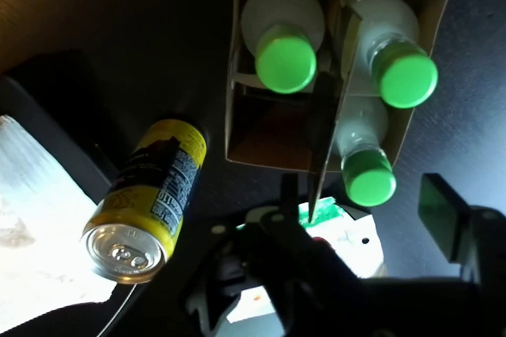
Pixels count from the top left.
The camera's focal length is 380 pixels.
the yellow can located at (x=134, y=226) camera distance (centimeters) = 23
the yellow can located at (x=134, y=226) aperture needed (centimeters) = 5
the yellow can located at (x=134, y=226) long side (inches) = 6
